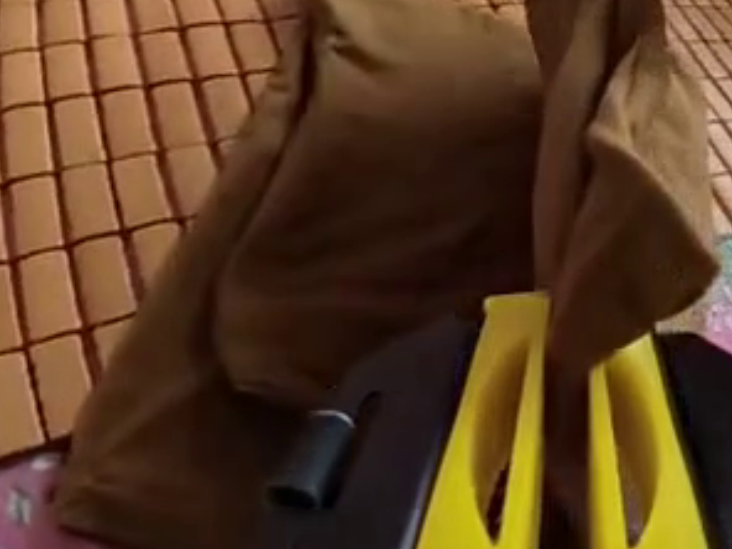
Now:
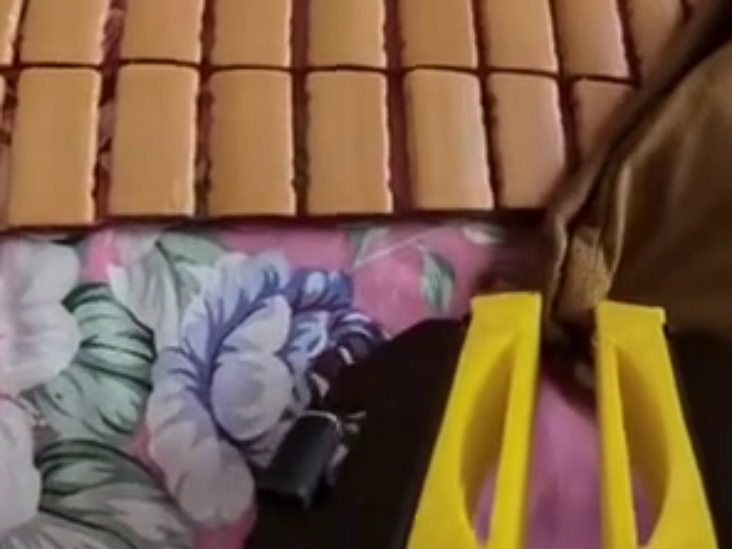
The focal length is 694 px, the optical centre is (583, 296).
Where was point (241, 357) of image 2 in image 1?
out of view
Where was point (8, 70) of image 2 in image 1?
out of view
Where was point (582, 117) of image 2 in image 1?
[99, 354]
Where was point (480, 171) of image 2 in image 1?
[30, 419]
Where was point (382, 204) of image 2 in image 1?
out of view
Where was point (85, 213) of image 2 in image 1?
out of view
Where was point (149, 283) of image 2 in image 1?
out of view
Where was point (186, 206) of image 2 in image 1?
out of view
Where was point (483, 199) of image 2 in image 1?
[34, 437]
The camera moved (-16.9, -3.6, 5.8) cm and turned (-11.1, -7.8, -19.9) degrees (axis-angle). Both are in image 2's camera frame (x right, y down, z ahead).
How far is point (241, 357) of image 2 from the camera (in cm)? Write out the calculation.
Match in image 1: out of view, so can't triangulate
Estimated depth ~ 17.9 cm
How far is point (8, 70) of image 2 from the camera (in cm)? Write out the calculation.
Match in image 1: out of view, so can't triangulate
Estimated depth ~ 15.4 cm
